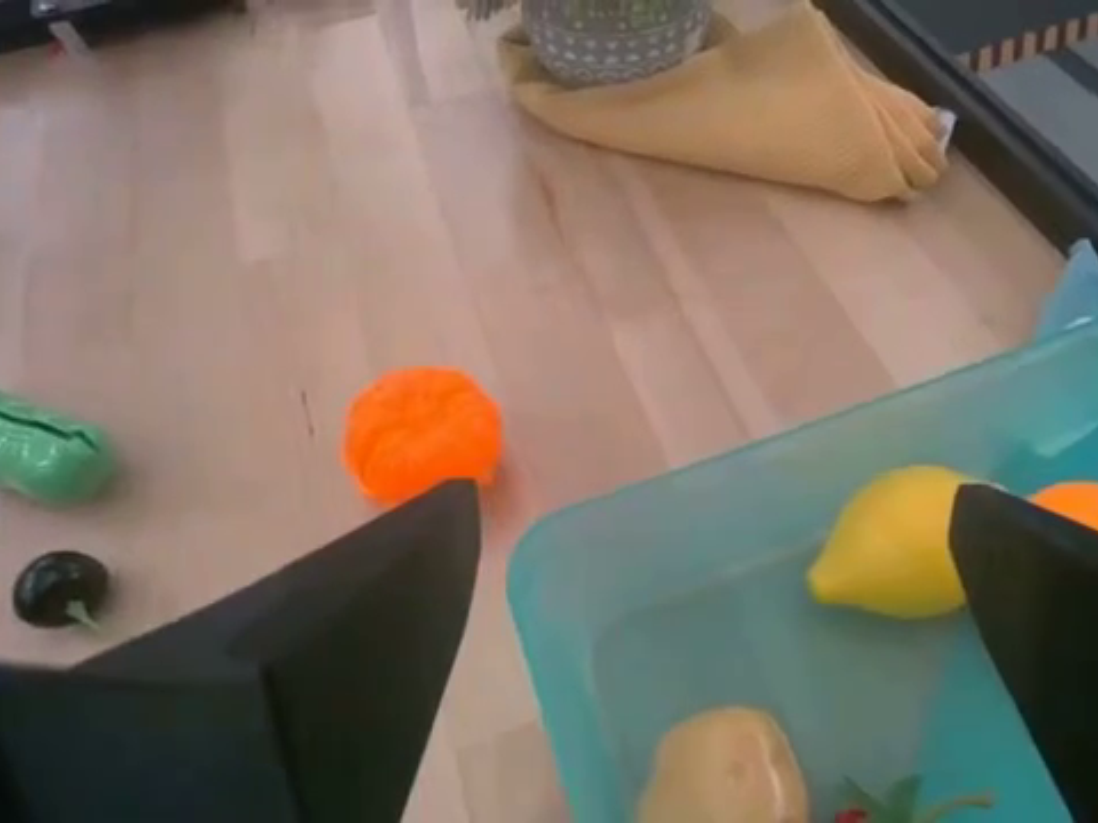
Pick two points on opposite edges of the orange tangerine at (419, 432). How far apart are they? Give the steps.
True size ≈ 5.3 cm
Opposite edges: (342, 449), (501, 416)
Size in the image = √((501 - 342)² + (449 - 416)²) = 162 px
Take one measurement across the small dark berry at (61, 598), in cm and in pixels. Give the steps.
True size ≈ 2.4 cm
Opposite edges: (61, 552), (61, 627)
Size in the image = 627 - 552 = 75 px
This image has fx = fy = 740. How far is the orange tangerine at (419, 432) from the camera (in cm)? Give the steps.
Distance from the camera = focal length × true size / size in the image = 740 × 5.3 / 162 = 24.2 cm
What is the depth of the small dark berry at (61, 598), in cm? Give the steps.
Distance from the camera = focal length × true size / size in the image = 740 × 2.4 / 75 = 23.7 cm
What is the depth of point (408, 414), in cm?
24.2
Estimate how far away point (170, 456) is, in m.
0.28
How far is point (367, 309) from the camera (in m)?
0.32
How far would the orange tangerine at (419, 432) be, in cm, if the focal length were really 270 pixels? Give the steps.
Distance from the camera = focal length × true size / size in the image = 270 × 5.3 / 162 = 8.8 cm
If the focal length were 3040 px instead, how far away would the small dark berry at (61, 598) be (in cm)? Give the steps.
Distance from the camera = focal length × true size / size in the image = 3040 × 2.4 / 75 = 97.3 cm
